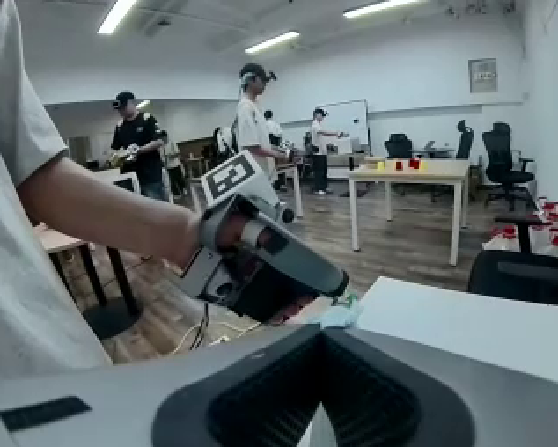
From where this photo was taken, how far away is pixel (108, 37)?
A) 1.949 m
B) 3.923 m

B)

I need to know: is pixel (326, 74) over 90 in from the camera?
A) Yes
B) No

A)

